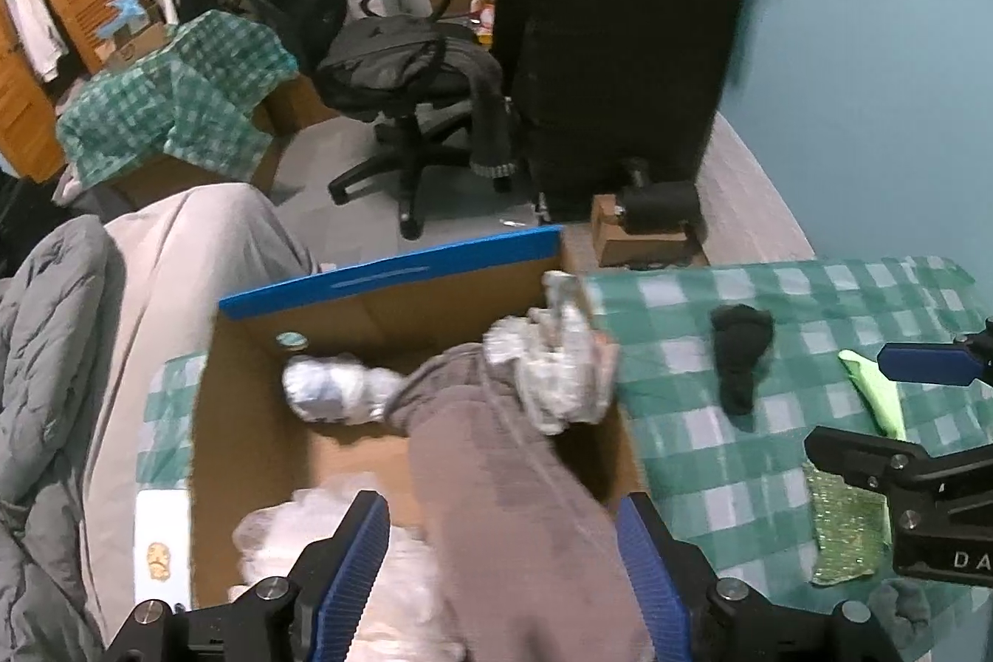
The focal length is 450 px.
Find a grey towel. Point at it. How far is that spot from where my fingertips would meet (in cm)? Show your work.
Where the fingertips would meet: at (498, 499), depth ≈ 13.1 cm
Grey towel: at (524, 534), depth ≈ 22.5 cm
Forward = object depth − fingertip depth = 22.5 − 13.1 = 9.4 cm
Right of the fingertips ≈ 1.3 cm
Down from the fingertips ≈ 4.4 cm
Total distance = √(forward² + right² + down²) = √(9.4² + 1.3² + 4.4²) = 10.5 cm
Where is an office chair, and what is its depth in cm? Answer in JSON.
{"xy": [407, 82], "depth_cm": 92.6}
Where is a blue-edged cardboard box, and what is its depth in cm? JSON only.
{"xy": [385, 272], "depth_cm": 26.8}
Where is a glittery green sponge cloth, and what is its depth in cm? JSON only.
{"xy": [846, 534], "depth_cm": 26.6}
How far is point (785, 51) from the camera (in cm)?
59.3
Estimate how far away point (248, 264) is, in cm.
93.0
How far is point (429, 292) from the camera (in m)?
0.294
